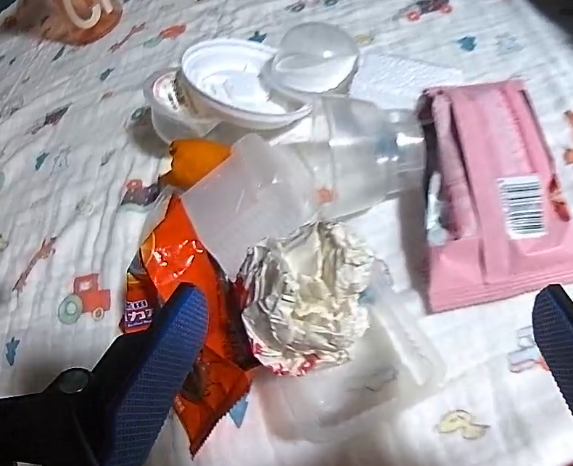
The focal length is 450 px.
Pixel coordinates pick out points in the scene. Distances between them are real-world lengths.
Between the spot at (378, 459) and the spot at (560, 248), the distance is 12.5 centimetres.
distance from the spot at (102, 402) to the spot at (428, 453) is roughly 13.5 centimetres
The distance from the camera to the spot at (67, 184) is 32.4 centimetres.
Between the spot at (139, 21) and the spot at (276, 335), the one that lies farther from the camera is the spot at (139, 21).
